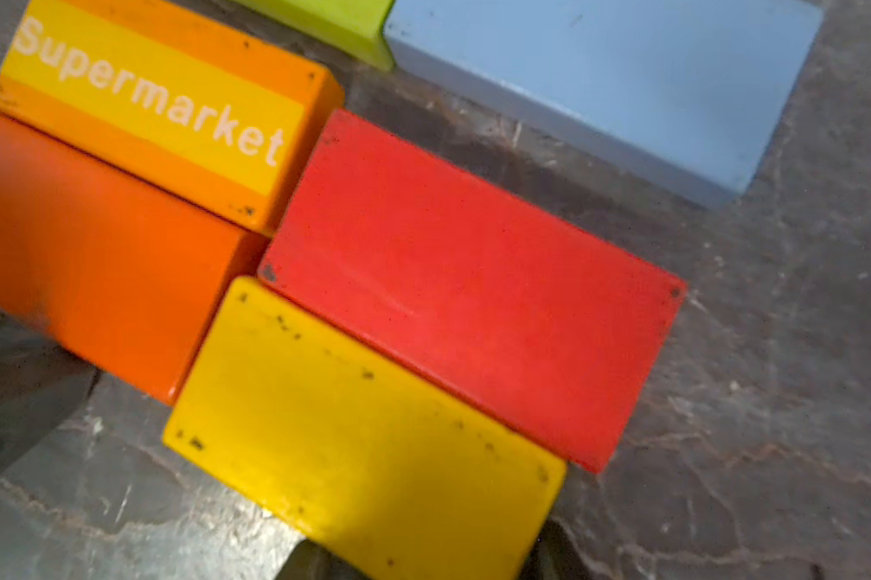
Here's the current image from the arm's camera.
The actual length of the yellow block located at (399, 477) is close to 58mm.
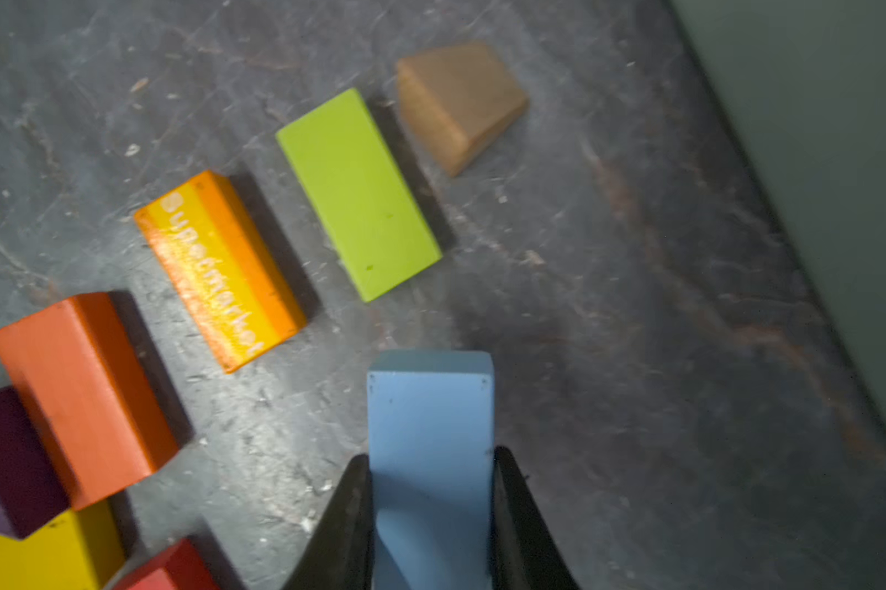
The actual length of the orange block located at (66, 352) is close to 59mm.
